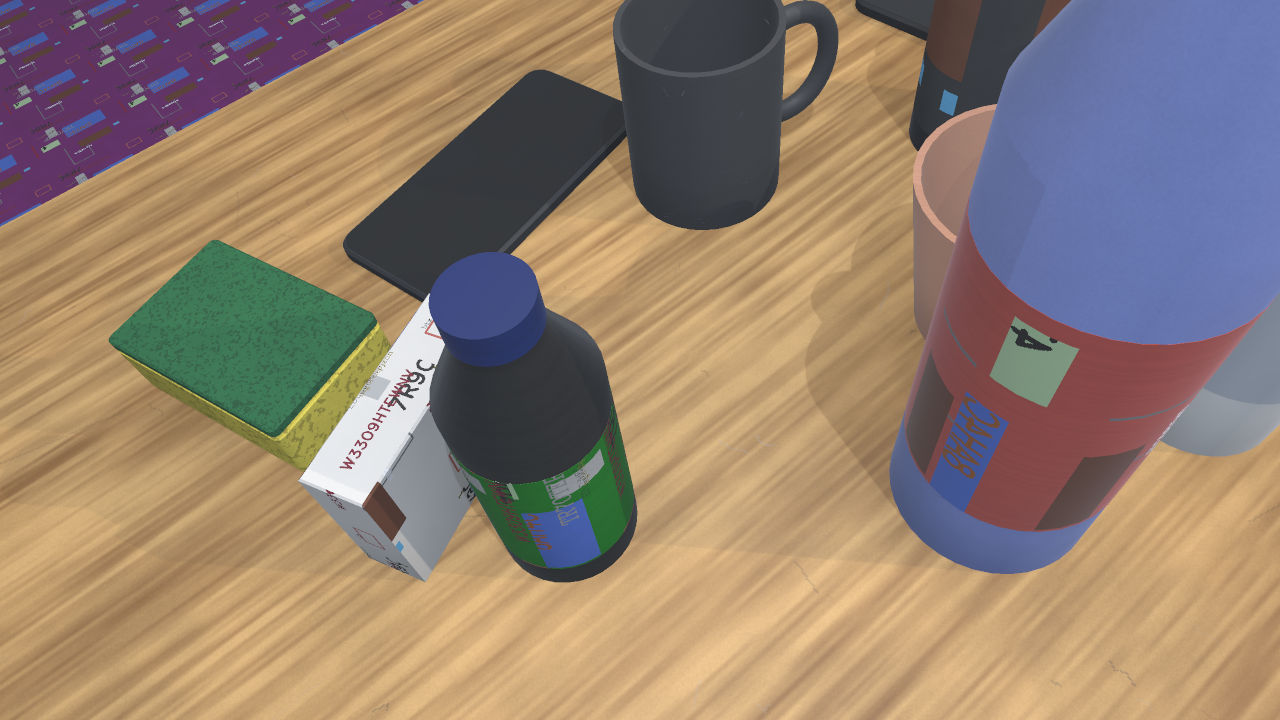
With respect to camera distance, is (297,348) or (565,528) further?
(297,348)

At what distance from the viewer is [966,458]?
0.281 meters

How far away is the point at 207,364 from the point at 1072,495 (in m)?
0.334

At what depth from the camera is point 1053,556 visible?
32.3 centimetres

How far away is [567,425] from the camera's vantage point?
261mm

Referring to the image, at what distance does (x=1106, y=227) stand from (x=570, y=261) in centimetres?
28.4

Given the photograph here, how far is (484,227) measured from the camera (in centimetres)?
44.4

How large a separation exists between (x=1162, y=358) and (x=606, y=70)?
0.376m

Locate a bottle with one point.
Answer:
[530,420]

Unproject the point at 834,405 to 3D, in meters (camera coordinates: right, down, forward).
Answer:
(0.083, 0.019, 0.378)

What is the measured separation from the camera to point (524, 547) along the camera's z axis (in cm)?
32.0

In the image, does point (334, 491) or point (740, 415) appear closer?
point (334, 491)

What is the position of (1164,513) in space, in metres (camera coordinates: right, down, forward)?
(0.200, 0.058, 0.338)

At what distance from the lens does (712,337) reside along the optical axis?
1.323 ft

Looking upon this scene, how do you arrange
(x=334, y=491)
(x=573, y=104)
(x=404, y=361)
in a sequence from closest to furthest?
(x=334, y=491), (x=404, y=361), (x=573, y=104)

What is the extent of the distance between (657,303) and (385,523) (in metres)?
0.168

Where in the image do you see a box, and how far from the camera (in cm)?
[394,461], 30.1 cm

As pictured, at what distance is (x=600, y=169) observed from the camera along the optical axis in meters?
0.471

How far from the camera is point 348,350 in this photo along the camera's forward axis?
1.228ft
